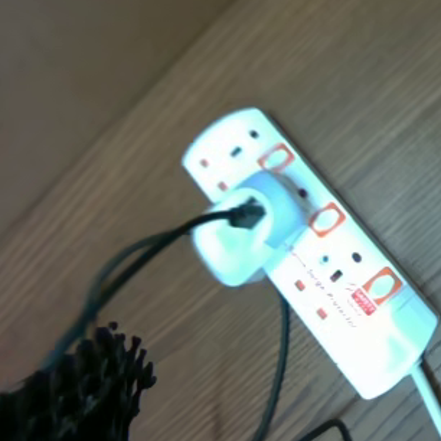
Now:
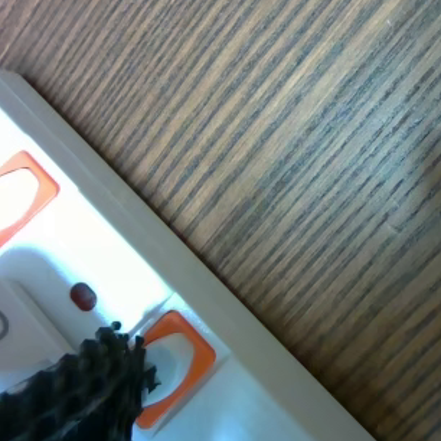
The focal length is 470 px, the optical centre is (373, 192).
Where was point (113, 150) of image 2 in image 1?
[304, 148]
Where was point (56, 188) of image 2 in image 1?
[294, 156]
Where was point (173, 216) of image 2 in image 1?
[326, 175]
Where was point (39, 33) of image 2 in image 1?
[280, 101]
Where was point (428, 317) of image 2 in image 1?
[420, 218]
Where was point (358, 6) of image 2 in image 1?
[407, 107]
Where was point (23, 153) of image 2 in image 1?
[283, 143]
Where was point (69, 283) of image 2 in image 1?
[297, 188]
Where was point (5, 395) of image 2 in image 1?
on the gripper
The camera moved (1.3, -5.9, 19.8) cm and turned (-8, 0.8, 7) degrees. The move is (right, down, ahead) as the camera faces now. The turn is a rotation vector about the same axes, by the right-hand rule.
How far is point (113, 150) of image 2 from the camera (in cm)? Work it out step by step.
Same point in image 1: (304, 148)
Lens distortion: small
Corrected for the turn = (304, 148) rotated by (8, -0.8, -7) degrees = (287, 90)
Shift in x = 287 − 113 = 174 px
Pixels from centre = 287 − 373 = -86 px
Depth = (focal length × move right − pixels from centre × move ahead) ÷ shift = (470 × 1.3 − (-86) × 19.8) ÷ 174 = (611 − (-1702.8)) ÷ 174 = 2313.8 ÷ 174 = 13.3 cm
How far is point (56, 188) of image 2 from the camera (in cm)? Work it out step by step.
Same point in image 1: (294, 156)
Lens distortion: small
Corrected for the turn = (294, 156) rotated by (8, -0.8, -7) degrees = (278, 99)
Shift in x = 278 − 56 = 222 px
Pixels from centre = 278 − 373 = -95 px
Depth = (focal length × move right − pixels from centre × move ahead) ÷ shift = (470 × 1.3 − (-95) × 19.8) ÷ 222 = (611 − (-1881)) ÷ 222 = 2492 ÷ 222 = 11.2 cm
